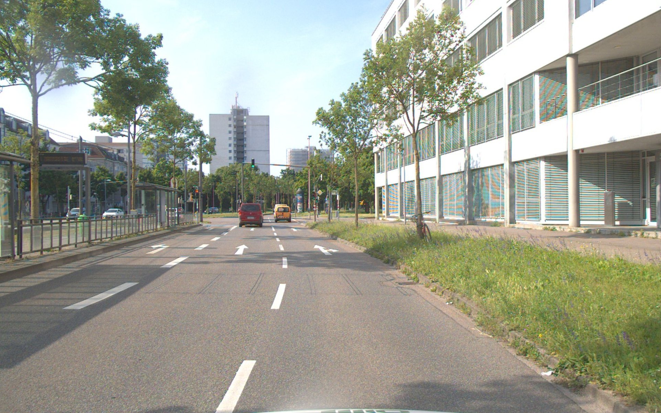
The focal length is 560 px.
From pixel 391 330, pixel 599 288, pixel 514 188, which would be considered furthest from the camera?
pixel 514 188

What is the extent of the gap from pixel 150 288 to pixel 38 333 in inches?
152

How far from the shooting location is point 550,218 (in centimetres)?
2332

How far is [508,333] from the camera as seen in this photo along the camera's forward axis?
6.87 m

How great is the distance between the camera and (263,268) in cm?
1442

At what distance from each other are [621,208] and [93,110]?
2436 centimetres

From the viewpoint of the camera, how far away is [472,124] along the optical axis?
3164cm

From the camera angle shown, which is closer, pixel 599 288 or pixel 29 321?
pixel 29 321

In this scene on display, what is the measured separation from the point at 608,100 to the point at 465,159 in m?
10.5

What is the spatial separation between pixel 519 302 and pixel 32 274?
34.8ft

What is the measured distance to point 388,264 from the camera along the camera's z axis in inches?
622

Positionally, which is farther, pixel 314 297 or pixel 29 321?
pixel 314 297

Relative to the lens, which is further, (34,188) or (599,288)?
(34,188)

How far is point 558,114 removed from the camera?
83.7ft

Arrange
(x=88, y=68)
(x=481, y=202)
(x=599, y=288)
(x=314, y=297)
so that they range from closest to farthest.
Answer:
(x=599, y=288), (x=314, y=297), (x=88, y=68), (x=481, y=202)

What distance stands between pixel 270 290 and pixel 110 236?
13.9m

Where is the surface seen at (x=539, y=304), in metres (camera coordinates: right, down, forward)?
(2.40, 1.08, 6.37)

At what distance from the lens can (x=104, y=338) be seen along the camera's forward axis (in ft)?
21.6

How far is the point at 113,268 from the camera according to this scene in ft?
45.8

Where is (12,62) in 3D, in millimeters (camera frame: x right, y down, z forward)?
(-9387, -4049, 16497)

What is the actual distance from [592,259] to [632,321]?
4.53 m

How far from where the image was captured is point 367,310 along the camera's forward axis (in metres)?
8.58

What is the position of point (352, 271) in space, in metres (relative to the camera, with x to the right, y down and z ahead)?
(0.53, 1.55, 13.82)
